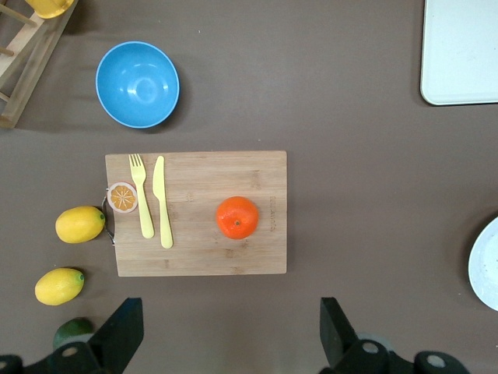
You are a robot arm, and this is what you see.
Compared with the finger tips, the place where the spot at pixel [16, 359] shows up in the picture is lower.
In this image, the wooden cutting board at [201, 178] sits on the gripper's left.
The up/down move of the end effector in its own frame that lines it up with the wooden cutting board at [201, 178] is 49mm up.
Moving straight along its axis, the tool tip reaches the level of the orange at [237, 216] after 345mm.
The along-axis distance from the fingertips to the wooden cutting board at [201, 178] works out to 396mm.
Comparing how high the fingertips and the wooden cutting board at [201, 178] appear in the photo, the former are lower.
